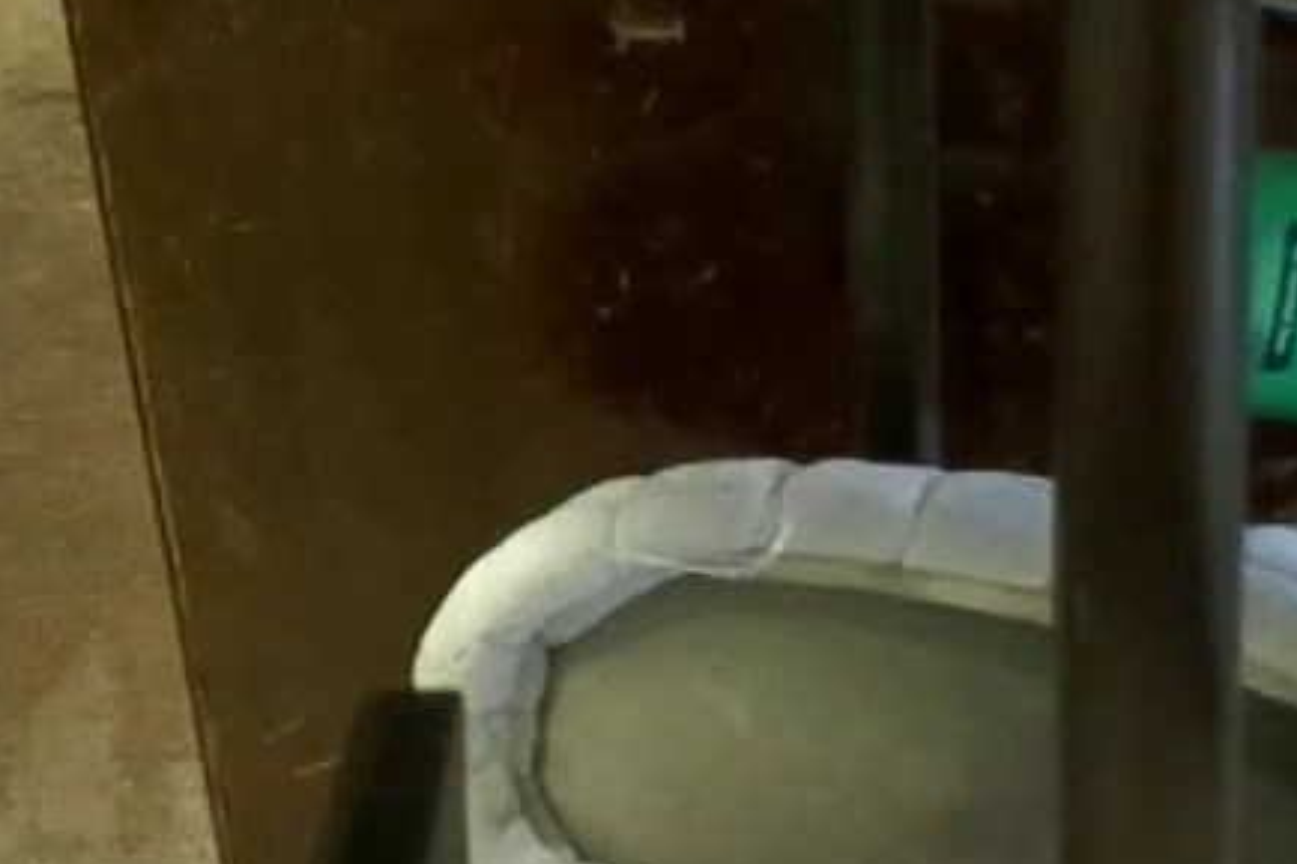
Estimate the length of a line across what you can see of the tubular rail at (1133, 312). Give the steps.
Physical size ≈ 1.3 cm
Edge pixels: (1059, 312), (1238, 312)
Size in the image = 1238 - 1059 = 179 px
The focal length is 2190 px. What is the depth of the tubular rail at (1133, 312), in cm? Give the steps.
Distance = focal length * physical size / size in the image = 2190 * 1.3 / 179 = 15.9 cm
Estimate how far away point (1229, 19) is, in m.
0.15
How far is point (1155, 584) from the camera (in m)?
0.16
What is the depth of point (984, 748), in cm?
31.1
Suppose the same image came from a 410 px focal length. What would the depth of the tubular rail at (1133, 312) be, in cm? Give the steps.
Distance = focal length * physical size / size in the image = 410 * 1.3 / 179 = 3.0 cm
